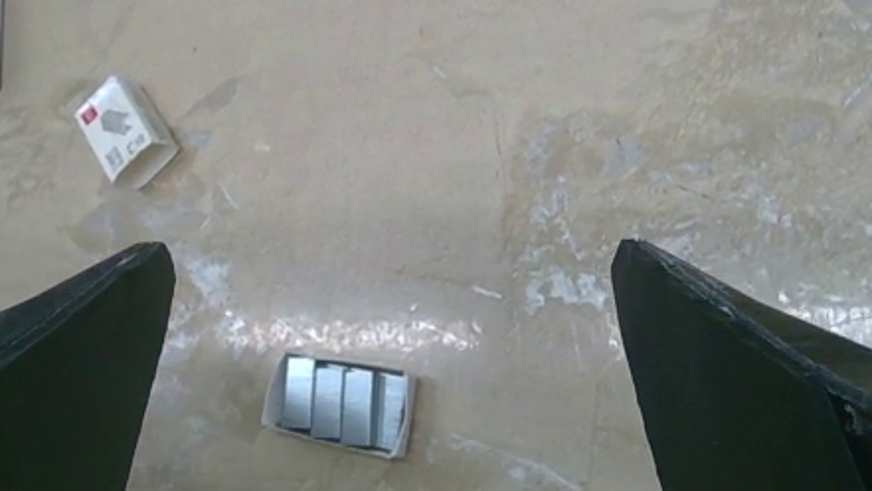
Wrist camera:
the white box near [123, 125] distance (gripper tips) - 270 millimeters
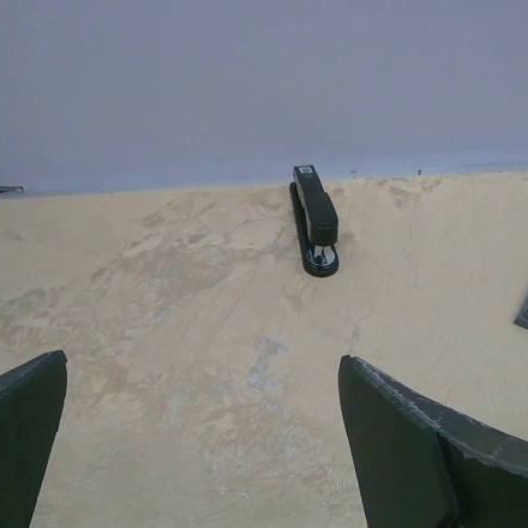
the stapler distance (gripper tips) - 325 millimeters
